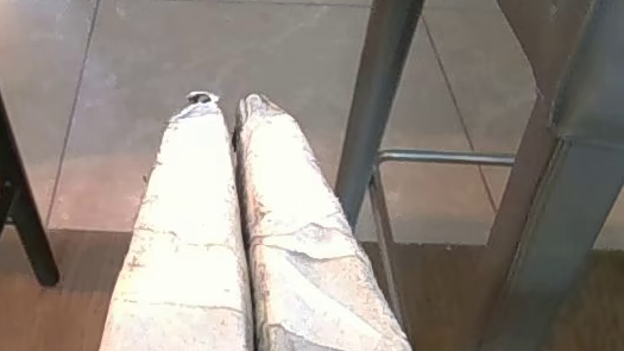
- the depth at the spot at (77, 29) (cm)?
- Somewhere near 129.0 cm.
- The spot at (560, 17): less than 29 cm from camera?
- No
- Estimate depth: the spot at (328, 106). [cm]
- The depth is 121.8 cm.
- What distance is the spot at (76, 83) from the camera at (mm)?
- About 1179 mm.
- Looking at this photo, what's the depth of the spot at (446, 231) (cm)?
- Around 105.1 cm.
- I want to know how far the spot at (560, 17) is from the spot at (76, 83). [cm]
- I'd say 95.2 cm.
